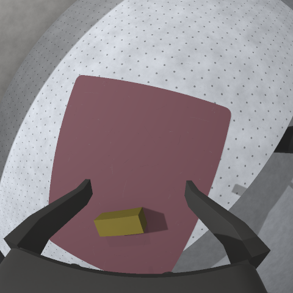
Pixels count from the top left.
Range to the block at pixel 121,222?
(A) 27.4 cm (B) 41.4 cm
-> (A)
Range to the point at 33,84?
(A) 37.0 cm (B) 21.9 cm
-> (A)
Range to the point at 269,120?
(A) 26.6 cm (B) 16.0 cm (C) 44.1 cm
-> (A)
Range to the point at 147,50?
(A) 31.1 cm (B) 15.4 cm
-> (A)
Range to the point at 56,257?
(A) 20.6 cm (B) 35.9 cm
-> (B)
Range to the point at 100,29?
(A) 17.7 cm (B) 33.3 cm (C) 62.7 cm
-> (B)
